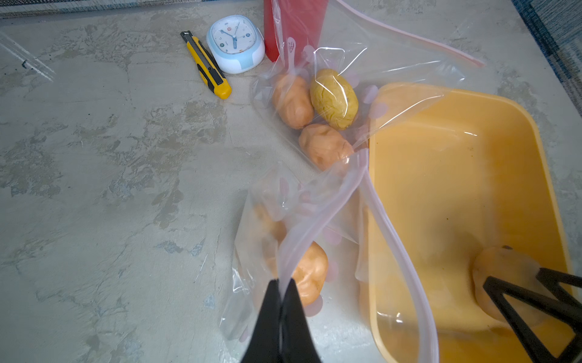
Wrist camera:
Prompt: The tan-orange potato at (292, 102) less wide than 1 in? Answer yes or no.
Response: no

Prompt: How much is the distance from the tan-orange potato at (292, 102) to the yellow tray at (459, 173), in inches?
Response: Approximately 12.2 in.

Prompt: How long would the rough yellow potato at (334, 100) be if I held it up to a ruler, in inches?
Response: About 3.2 in.

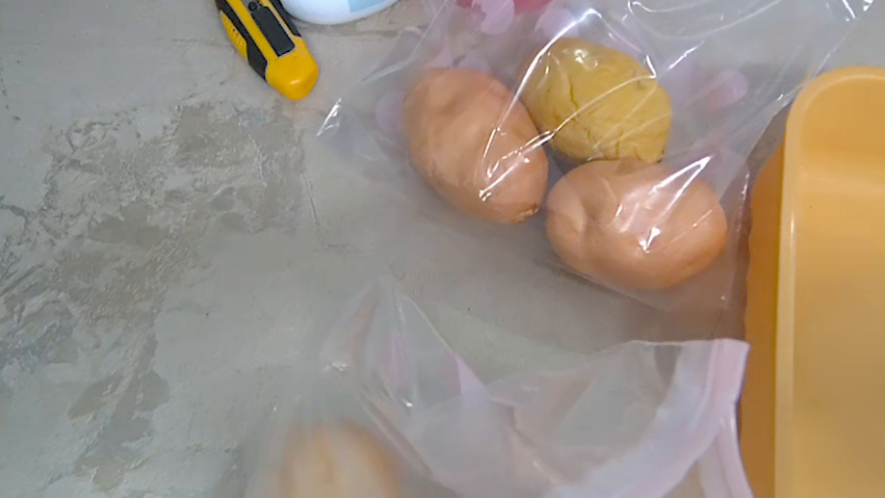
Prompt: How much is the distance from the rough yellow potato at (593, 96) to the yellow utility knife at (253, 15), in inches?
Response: Approximately 8.2 in.

